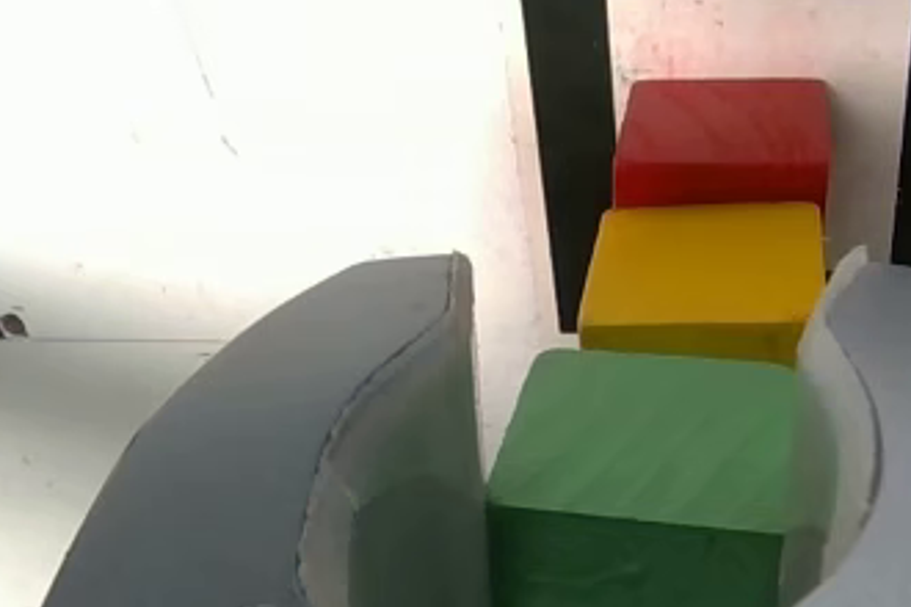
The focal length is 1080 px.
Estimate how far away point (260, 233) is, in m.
0.28
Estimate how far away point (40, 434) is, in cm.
34.7
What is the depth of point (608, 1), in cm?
22.5
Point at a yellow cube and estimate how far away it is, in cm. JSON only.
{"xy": [724, 280], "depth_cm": 18.6}
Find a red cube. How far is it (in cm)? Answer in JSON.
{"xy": [699, 142], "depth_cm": 21.2}
